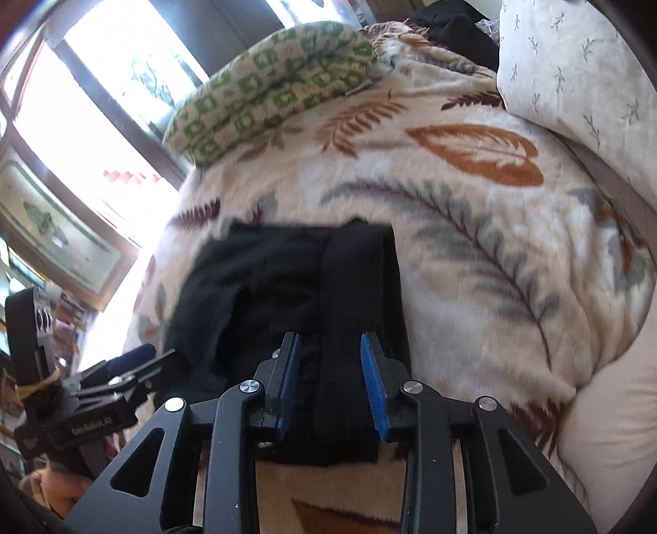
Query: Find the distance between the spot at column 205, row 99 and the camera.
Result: 35.5 centimetres.
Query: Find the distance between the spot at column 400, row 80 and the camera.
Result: 33.7 centimetres.
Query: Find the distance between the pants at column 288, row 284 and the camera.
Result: 15.8 centimetres.
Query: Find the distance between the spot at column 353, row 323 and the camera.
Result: 13.6 centimetres.
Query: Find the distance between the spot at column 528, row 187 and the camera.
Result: 16.3 centimetres.
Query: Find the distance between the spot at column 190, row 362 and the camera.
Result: 16.0 centimetres.
